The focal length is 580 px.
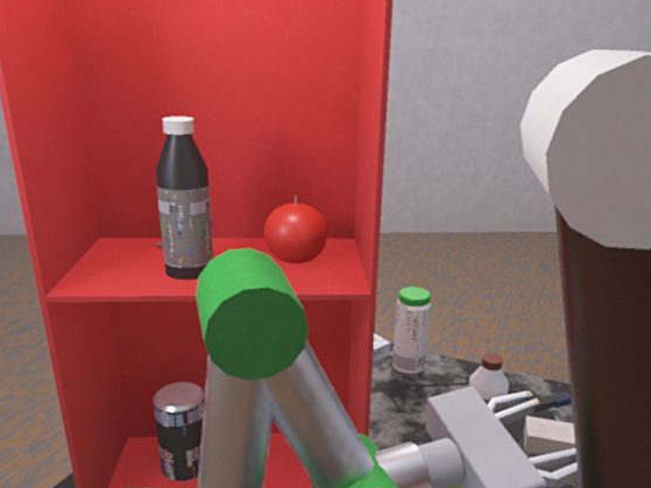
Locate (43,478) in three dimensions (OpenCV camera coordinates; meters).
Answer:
(-0.811, 0.675, 1.671)

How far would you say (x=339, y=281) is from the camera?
647mm

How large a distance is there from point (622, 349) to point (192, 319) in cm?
61.2

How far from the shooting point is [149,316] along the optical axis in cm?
80.9

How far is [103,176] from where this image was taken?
2.437 ft

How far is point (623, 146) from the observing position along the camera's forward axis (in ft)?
0.873

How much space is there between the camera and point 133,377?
0.840 metres

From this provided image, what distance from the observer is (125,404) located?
2.802 feet

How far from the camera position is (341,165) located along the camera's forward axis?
75.3 centimetres

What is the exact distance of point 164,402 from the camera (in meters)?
0.754

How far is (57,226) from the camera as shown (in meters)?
0.634

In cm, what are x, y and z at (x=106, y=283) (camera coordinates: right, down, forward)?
(-23.3, 4.3, 63.1)

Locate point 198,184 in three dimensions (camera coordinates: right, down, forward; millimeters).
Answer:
(-131, -61, 617)
